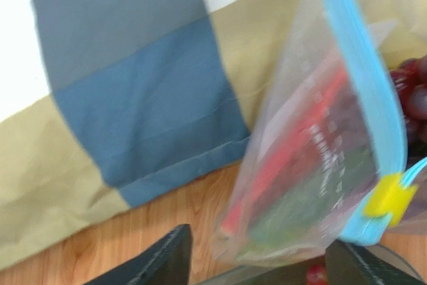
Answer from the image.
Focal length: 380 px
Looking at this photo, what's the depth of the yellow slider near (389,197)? Around 106 mm
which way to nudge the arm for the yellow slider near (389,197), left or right Right
